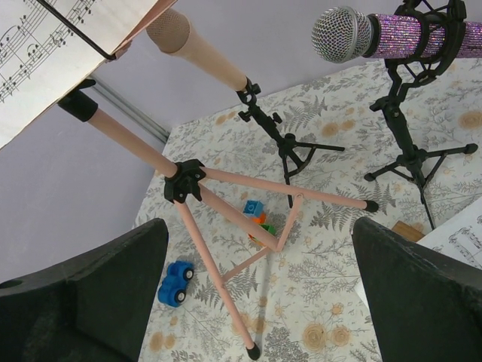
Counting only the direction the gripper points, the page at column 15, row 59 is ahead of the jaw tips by 12.5 centimetres.
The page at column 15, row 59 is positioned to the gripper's left.
